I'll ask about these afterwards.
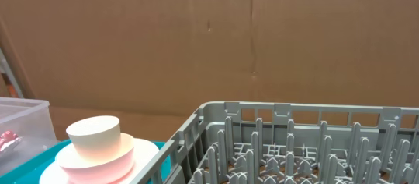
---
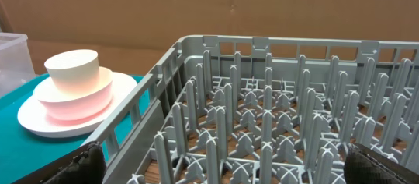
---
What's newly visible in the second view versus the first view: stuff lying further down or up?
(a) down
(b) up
a
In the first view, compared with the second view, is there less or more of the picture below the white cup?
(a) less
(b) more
a
